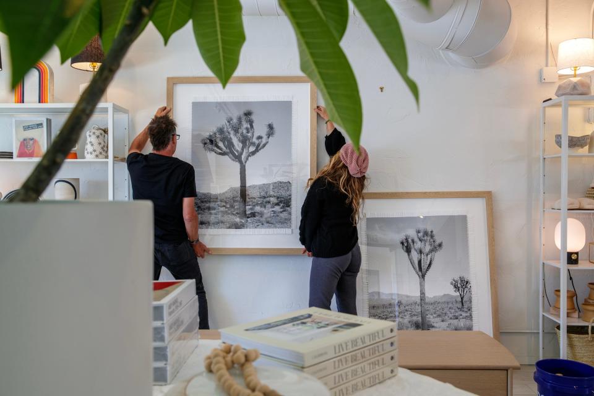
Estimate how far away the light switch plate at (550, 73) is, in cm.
350.8
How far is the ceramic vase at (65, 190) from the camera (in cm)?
337.3
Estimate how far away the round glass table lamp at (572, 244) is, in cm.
331.6
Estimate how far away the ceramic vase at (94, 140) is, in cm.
337.5
